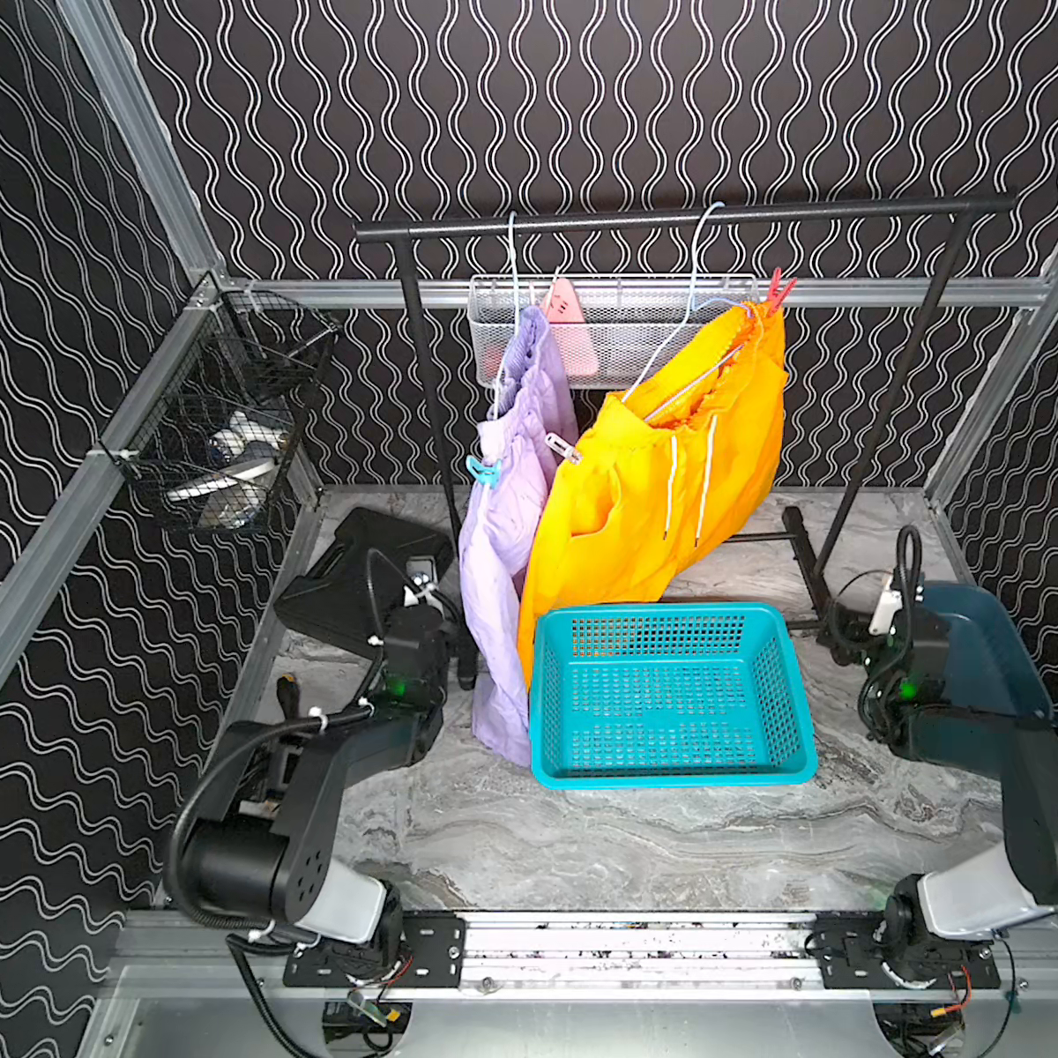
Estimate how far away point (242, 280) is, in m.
0.940
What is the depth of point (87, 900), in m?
0.719
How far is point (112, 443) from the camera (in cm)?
72.8
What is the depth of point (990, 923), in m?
0.578
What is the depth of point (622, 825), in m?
0.855
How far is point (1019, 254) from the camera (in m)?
0.924
